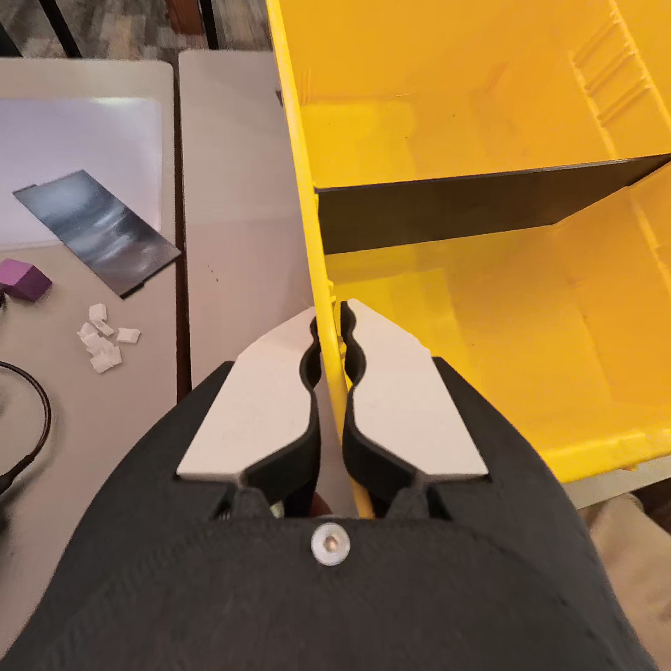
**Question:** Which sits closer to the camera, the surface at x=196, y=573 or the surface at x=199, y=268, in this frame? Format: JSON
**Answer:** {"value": "surface at x=196, y=573"}

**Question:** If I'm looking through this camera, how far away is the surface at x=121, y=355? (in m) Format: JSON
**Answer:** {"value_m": 0.261}

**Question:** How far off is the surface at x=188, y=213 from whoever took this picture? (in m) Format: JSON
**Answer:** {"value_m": 0.332}

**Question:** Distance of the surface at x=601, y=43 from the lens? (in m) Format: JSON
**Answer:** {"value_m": 0.179}

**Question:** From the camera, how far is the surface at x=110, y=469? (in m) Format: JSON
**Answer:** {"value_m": 0.222}

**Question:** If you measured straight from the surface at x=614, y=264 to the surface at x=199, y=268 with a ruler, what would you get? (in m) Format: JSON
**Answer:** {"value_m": 0.327}

